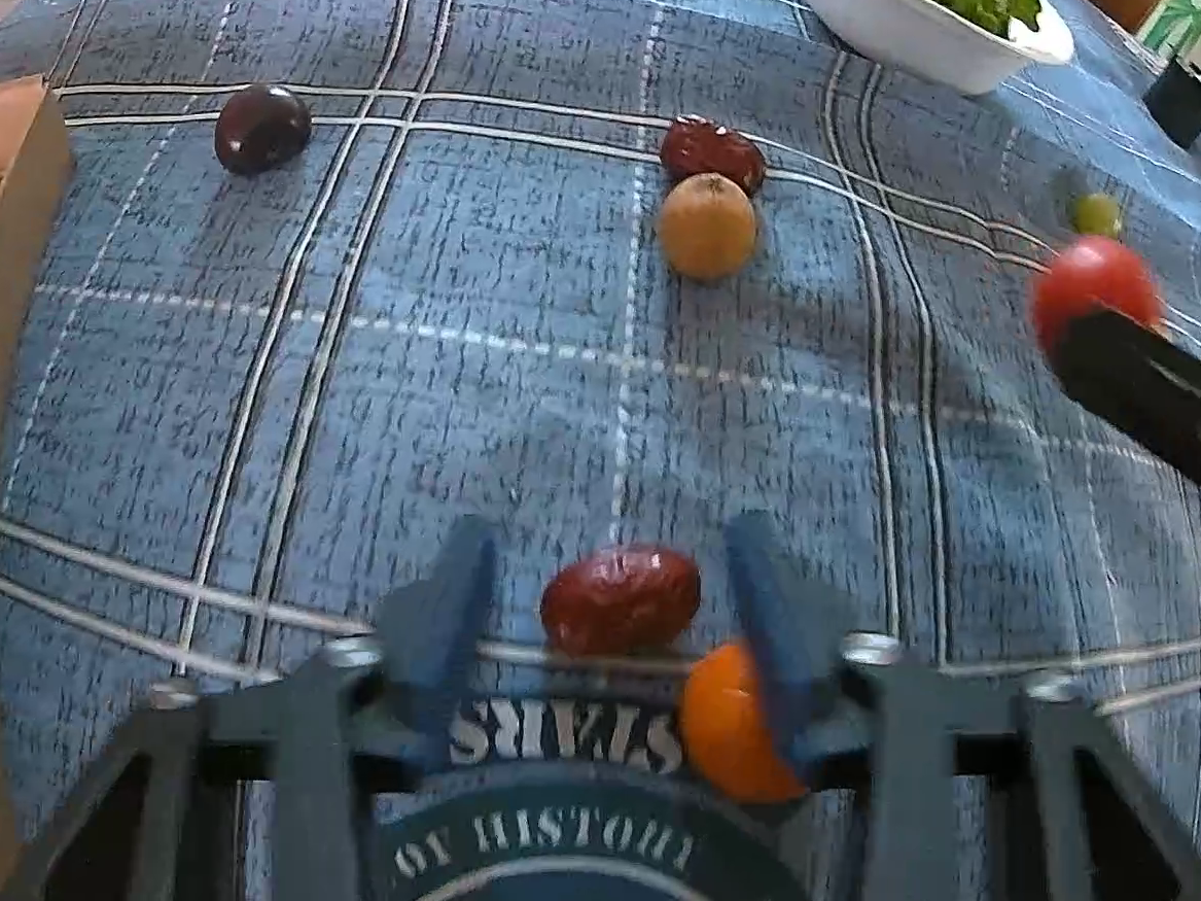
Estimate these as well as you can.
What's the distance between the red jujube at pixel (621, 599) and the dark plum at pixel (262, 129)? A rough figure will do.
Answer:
Approx. 15 centimeters
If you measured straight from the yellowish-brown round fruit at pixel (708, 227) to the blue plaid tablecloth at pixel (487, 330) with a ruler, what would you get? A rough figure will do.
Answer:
Approx. 6 centimeters
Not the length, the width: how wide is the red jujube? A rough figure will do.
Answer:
Approx. 3 centimeters
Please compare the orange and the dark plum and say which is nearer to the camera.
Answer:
The orange
